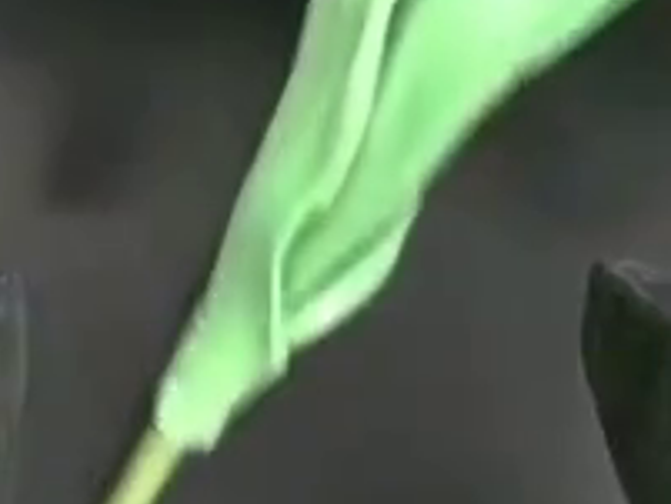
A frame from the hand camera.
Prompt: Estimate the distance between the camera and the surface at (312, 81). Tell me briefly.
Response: 12.1 centimeters or so.

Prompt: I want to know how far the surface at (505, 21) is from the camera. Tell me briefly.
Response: The camera is 11.7 centimeters from the surface at (505, 21).

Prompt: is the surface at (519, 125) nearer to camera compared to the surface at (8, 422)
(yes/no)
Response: no

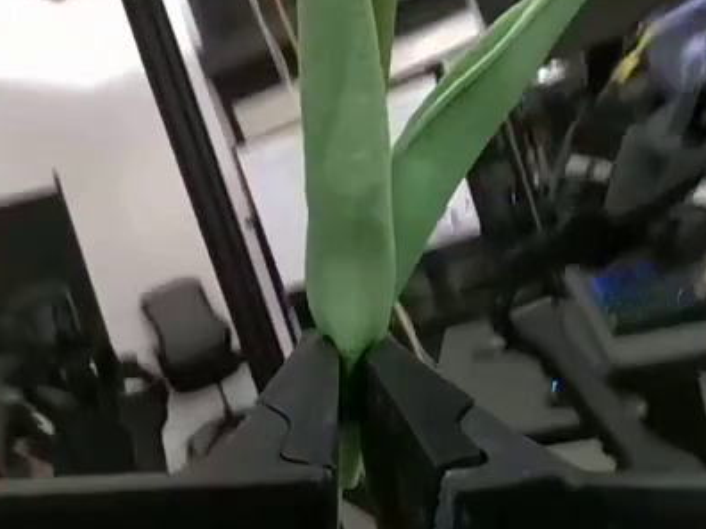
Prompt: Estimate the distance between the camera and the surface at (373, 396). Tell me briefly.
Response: 8.7 centimeters or so.

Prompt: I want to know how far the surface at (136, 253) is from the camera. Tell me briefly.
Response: The camera is 316.6 centimeters from the surface at (136, 253).

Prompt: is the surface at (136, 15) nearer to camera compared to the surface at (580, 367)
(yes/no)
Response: yes

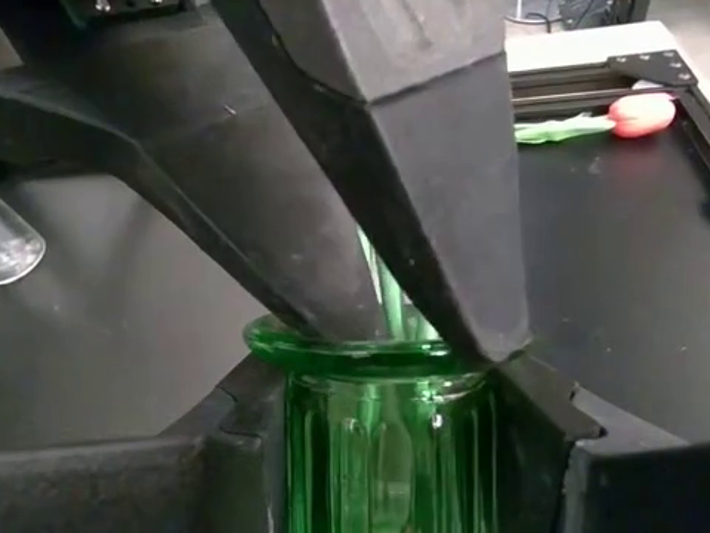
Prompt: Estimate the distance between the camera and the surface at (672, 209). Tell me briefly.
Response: 35.8 centimeters or so.

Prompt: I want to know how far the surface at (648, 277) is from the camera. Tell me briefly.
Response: The camera is 32.2 centimeters from the surface at (648, 277).

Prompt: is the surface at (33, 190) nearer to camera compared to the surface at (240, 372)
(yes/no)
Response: no

